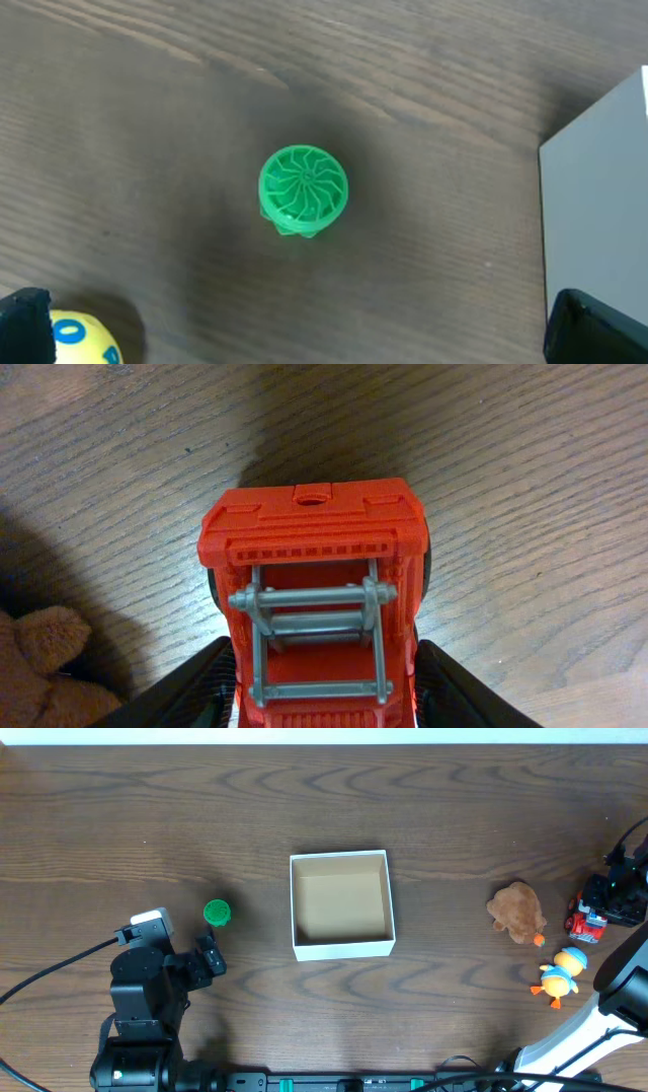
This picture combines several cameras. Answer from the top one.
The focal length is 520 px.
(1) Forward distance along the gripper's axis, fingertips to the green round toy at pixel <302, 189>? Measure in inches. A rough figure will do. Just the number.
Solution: 7
